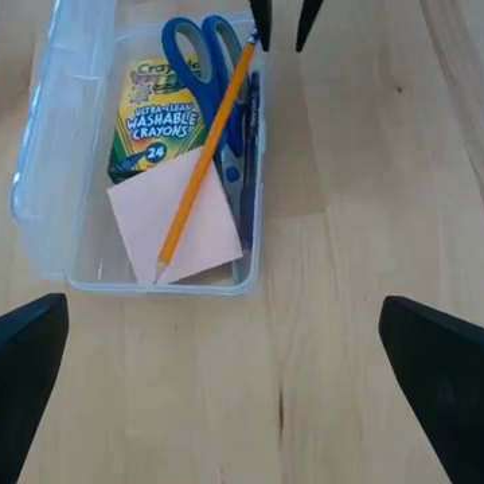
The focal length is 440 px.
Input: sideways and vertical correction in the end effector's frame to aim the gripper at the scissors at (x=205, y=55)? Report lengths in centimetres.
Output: 0.5cm to the right and 7.7cm up
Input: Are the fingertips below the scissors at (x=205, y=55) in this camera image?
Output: yes
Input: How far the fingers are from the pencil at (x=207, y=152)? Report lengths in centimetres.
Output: 19.1cm
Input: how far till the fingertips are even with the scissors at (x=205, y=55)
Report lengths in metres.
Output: 0.234m
